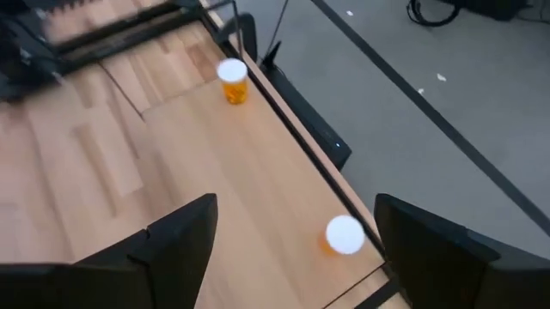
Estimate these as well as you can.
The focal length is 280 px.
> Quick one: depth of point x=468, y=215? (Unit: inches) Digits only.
52.2
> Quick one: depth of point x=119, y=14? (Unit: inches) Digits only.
24.7
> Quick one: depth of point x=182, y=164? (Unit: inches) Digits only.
17.1
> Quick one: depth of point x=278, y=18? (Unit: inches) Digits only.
71.8
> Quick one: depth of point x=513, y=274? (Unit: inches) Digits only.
2.1
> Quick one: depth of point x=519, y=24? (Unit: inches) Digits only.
72.5
